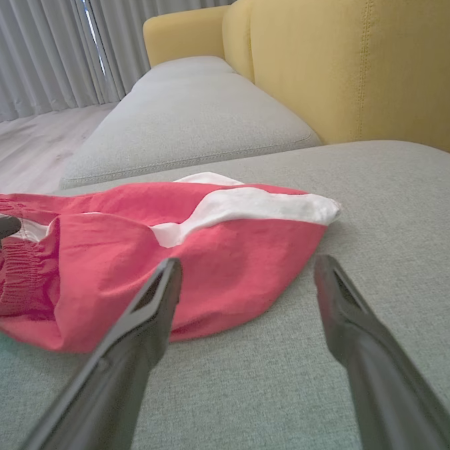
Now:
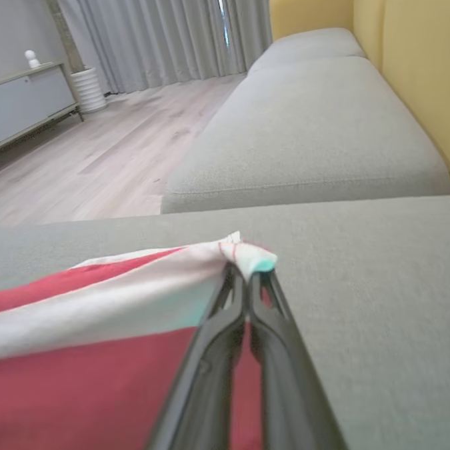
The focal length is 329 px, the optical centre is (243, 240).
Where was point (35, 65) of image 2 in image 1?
out of view
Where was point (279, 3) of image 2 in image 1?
[152, 31]
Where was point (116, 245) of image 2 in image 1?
hidden
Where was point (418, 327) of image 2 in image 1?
hidden
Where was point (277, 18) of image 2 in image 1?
[152, 46]
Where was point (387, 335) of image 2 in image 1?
hidden
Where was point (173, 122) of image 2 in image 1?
[53, 146]
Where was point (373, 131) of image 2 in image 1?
[257, 114]
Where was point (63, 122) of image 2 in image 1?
out of view
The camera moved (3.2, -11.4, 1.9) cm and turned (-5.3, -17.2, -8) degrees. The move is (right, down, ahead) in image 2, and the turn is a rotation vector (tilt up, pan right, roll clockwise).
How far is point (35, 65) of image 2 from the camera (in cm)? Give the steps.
In image 1: out of view, so can't triangulate
Depth ≈ 264.3 cm
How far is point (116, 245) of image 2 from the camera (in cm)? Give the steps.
In image 1: hidden, so can't triangulate
Depth ≈ 44.2 cm
